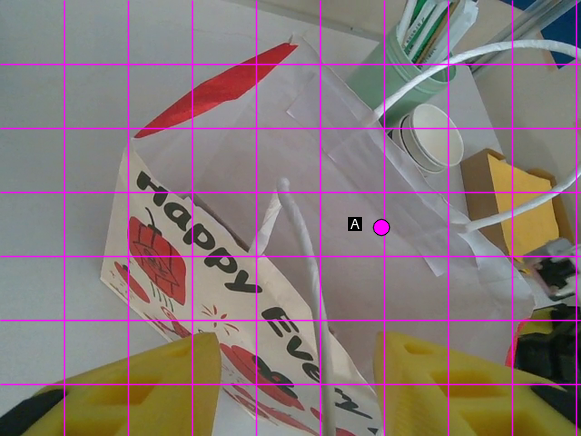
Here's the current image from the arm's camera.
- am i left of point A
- Yes
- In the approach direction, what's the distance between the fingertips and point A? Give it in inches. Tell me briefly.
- Close to 5.9 inches.
